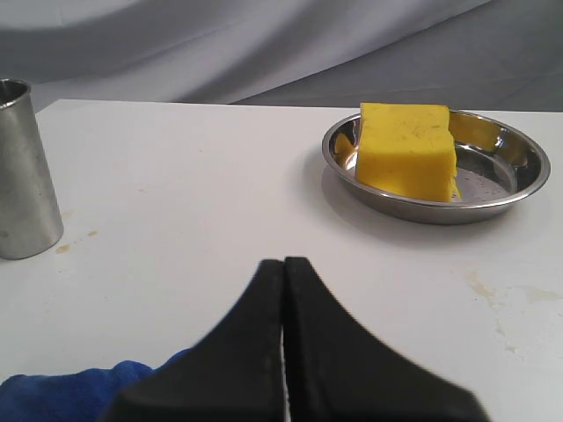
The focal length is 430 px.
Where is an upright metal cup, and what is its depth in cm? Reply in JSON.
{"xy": [21, 171], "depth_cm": 38.0}
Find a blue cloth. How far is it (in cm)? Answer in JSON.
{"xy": [70, 396], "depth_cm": 25.5}
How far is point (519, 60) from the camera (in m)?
1.07
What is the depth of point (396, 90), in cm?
112.9
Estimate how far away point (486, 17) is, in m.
1.02
